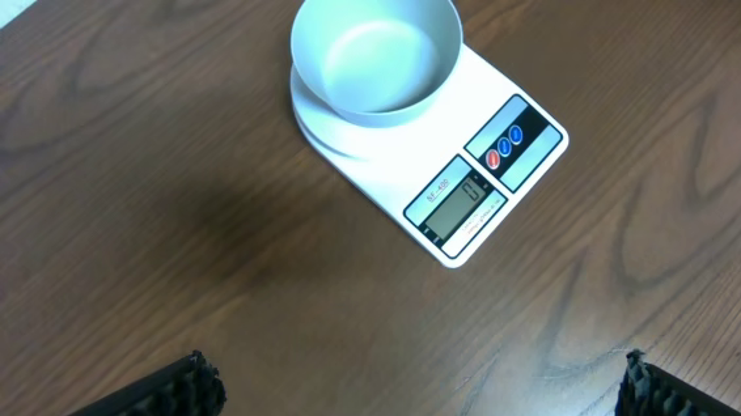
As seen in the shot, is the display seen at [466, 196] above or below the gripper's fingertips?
Above.
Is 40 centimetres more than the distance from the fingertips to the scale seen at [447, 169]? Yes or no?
Yes.
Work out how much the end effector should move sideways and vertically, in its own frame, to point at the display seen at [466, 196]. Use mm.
Right by 35 millimetres, then down by 50 millimetres.
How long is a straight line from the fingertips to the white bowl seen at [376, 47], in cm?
~31 centimetres.
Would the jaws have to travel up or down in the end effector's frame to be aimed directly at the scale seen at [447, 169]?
Down.
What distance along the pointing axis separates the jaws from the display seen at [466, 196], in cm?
~25 centimetres.
